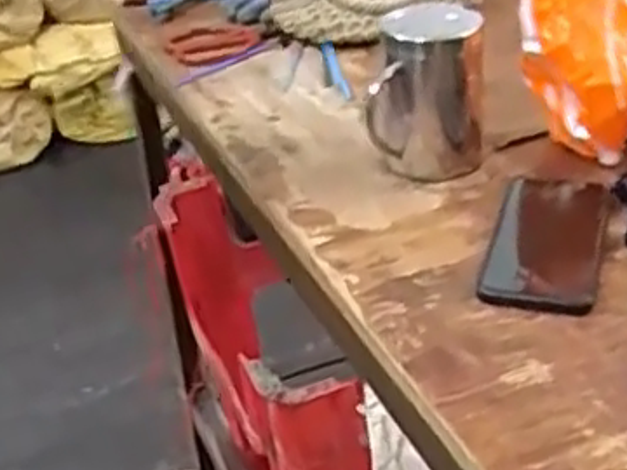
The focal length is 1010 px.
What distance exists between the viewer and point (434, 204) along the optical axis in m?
0.753

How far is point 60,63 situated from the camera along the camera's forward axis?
227.1 cm

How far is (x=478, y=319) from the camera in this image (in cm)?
62.2

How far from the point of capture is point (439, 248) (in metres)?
0.703

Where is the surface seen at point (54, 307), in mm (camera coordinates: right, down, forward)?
(-493, 138, 1965)

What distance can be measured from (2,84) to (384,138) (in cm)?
163.8

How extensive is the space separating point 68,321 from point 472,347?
1.448m

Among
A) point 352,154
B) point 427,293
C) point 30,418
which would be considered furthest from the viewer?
point 30,418

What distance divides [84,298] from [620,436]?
156.6 centimetres

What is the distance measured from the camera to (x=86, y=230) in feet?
7.088

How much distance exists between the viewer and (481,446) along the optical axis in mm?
528

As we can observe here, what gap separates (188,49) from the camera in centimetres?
104.5

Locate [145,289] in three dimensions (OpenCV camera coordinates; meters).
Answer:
(-0.327, 0.107, 1.997)

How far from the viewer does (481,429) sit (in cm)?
54.0

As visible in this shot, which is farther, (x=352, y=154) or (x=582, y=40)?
(x=352, y=154)

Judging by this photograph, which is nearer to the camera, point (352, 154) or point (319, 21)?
point (352, 154)

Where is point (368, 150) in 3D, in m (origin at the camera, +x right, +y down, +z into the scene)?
(0.046, -0.070, 0.835)

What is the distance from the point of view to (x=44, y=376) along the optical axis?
1.818m

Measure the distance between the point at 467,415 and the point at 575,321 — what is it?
0.108m

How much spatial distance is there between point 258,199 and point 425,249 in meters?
0.152

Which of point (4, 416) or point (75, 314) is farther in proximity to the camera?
point (75, 314)

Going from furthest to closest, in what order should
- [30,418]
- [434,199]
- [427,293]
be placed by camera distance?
[30,418] → [434,199] → [427,293]

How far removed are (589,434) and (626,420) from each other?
24 mm
